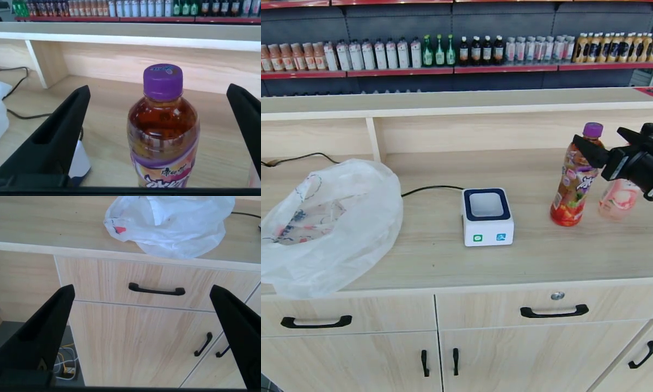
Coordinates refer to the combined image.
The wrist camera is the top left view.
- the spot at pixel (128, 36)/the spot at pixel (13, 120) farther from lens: the spot at pixel (13, 120)
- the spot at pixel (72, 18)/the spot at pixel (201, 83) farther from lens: the spot at pixel (72, 18)
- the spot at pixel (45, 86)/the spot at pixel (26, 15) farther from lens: the spot at pixel (26, 15)
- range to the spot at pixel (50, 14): 221 cm
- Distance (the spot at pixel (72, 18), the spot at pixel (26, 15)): 60 cm
